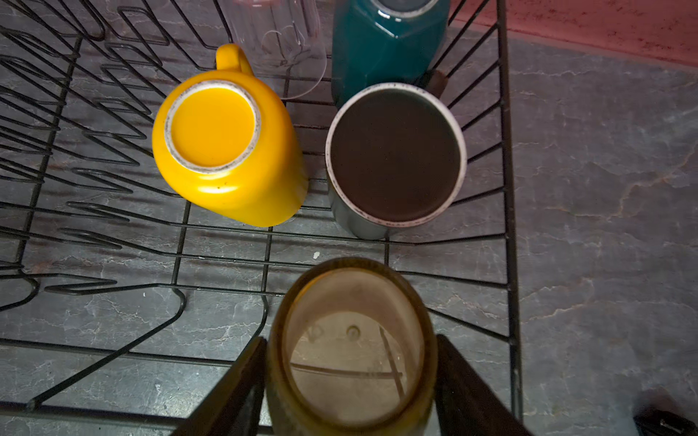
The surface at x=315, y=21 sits 20 centimetres from the camera.
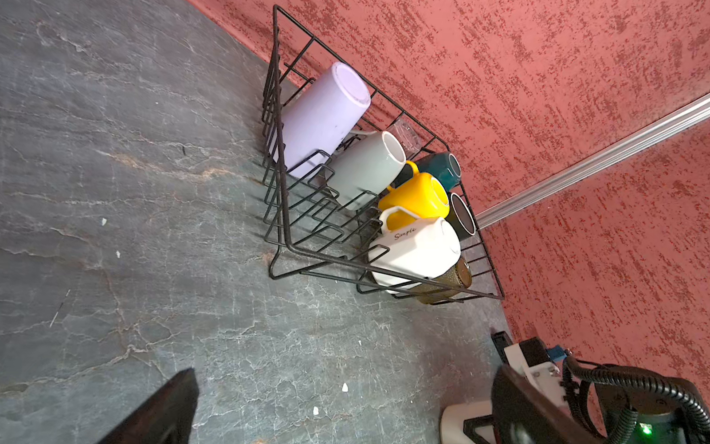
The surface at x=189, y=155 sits 33 centimetres from the camera.
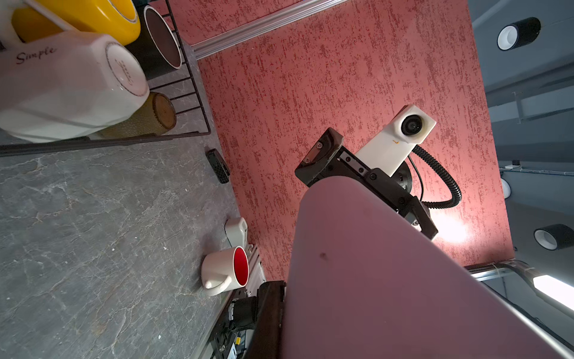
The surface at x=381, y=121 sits 74 centimetres from the camera.
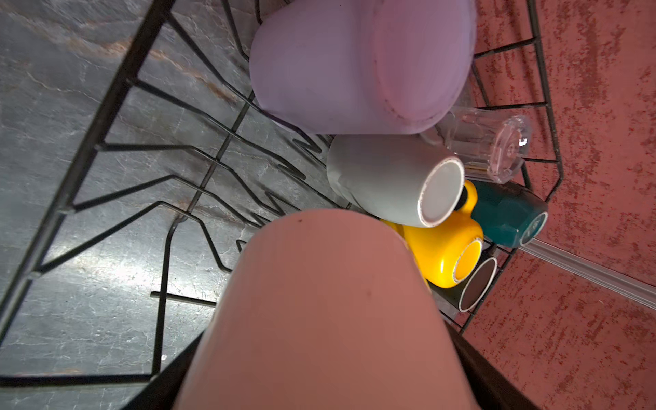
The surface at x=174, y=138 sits 19 centimetres from the camera.
